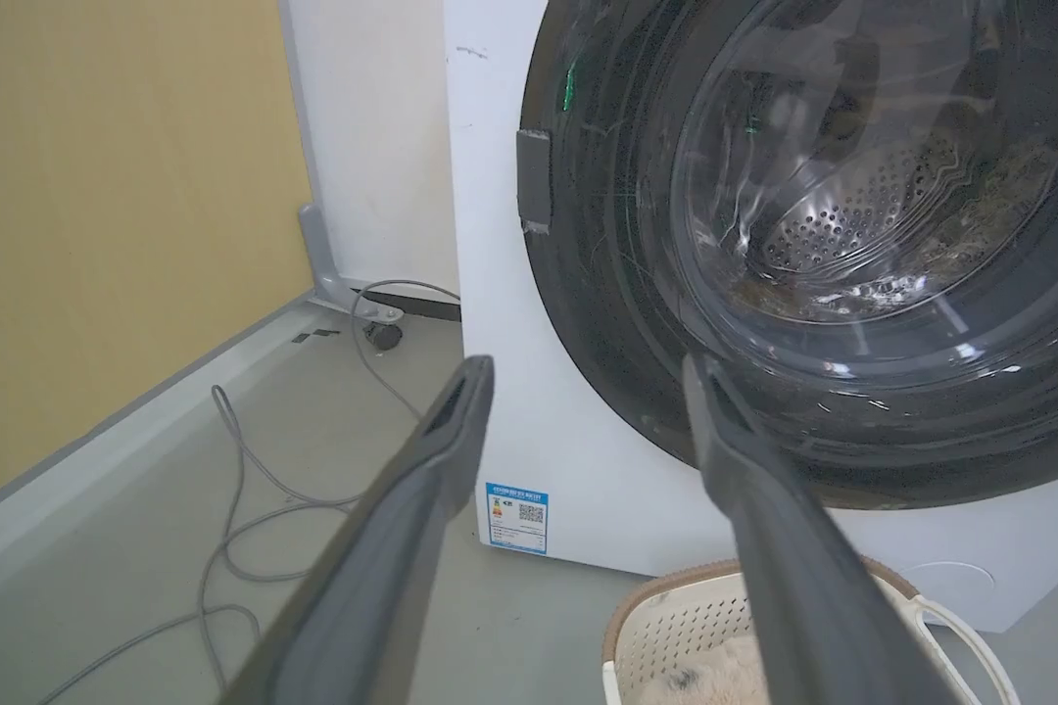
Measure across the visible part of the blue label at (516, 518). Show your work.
True span ≈ 6.8 cm
Endpoints: (488, 513), (547, 524)
Span in pixels = √((547 - 488)² + (524 - 513)²) = 60 px
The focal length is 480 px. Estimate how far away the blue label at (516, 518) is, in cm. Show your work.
Distance = focal length · true span / span in pixels = 480 · 6.8 / 60 = 54.4 cm
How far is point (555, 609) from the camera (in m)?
0.54
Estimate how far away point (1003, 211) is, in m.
0.34
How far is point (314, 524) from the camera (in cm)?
61.4
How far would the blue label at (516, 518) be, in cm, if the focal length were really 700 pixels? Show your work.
Distance = focal length · true span / span in pixels = 700 · 6.8 / 60 = 79.3 cm
